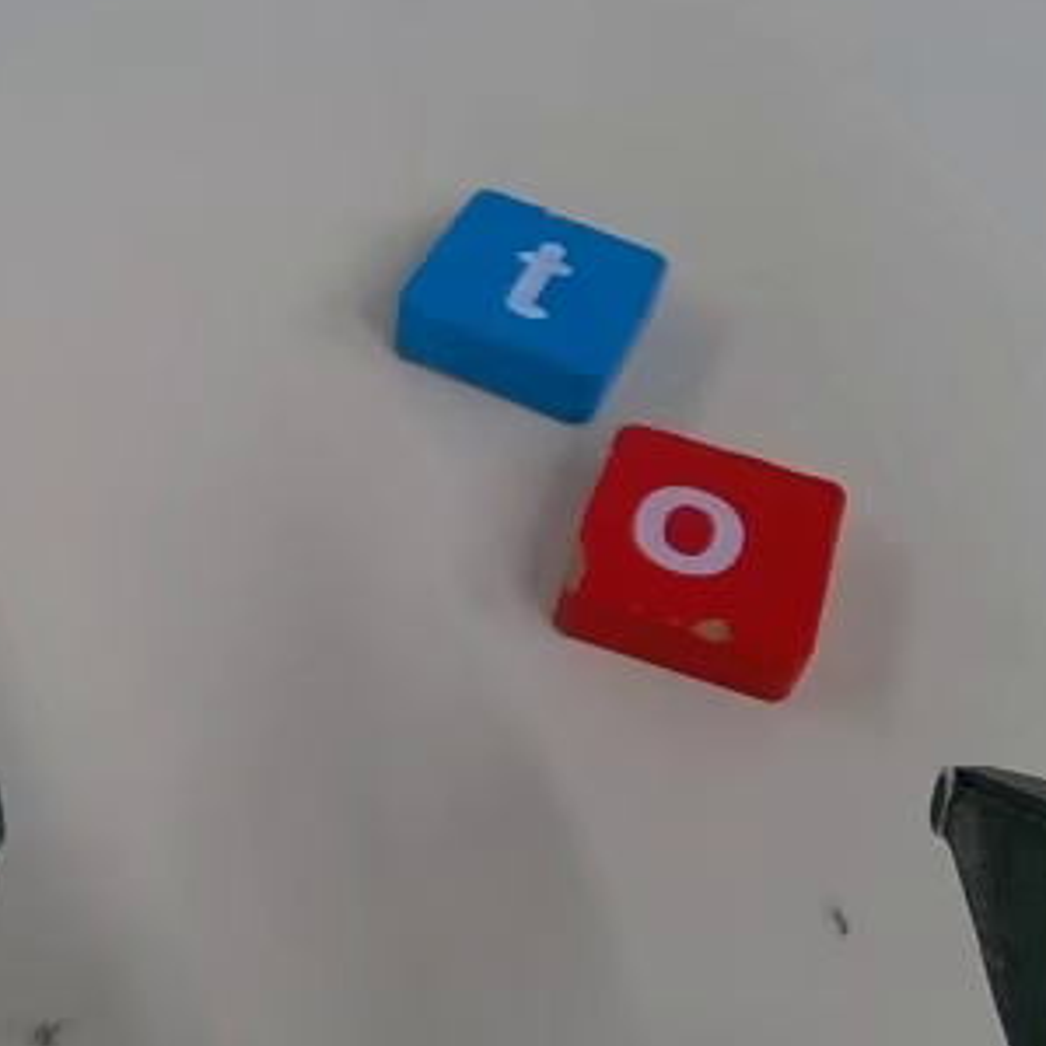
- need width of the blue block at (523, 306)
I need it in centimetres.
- My estimate is 3.3 centimetres.
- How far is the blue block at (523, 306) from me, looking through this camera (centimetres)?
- Looks like 20.0 centimetres.
